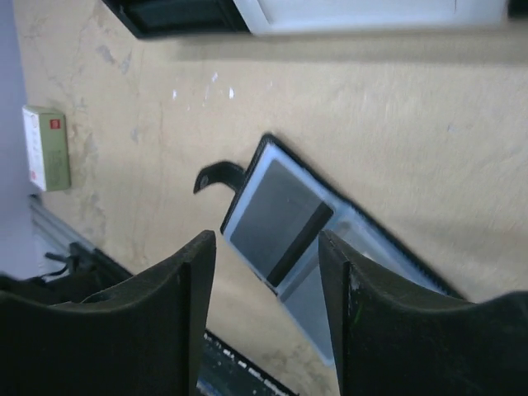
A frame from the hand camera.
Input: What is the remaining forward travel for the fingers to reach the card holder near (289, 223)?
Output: 4.4 cm
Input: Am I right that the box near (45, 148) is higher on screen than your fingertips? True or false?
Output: true
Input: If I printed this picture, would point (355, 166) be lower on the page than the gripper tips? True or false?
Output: false
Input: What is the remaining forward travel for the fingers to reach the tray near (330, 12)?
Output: 7.9 cm
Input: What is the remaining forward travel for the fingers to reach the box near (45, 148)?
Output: 25.5 cm
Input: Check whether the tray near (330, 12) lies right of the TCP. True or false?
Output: true
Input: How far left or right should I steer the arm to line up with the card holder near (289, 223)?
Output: right 1.4 cm
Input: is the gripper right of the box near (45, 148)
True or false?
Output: true
